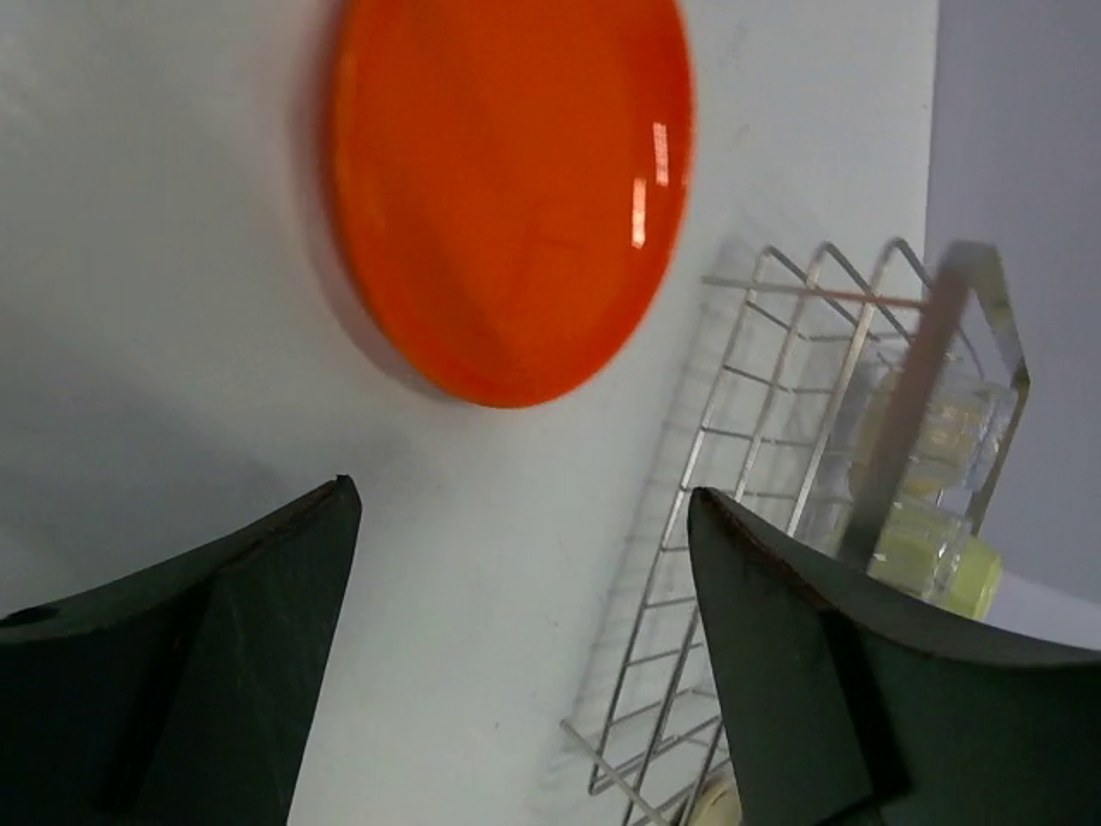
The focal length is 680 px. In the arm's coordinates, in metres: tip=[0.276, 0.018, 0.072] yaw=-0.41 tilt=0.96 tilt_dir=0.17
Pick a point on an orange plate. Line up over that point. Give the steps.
Orange plate: at (510, 147)
Going straight down, the gripper lands at: (345, 416)
Gap right in the picture ~ 0.059 m
Gap up in the picture ~ 0.069 m
Picture right, in the arm's axes = (cos(yaw), sin(yaw)) = (cos(-0.41), sin(-0.41)) = (0.917, -0.399)
Picture up, in the arm's axes = (-sin(yaw), cos(yaw)) = (0.399, 0.917)
Move = gap right * picture right + gap up * picture up = 0.059 * (0.917, -0.399) + 0.069 * (0.399, 0.917) = (0.082, 0.040) m
Goal = tip + move = (0.276, 0.018) + (0.082, 0.040) = (0.358, 0.058) m
Distance to move = sqrt(0.082**2 + 0.040**2) = 0.091 m
Already lined up (within 0.02 m)? 0.091 >= 0.02, so no
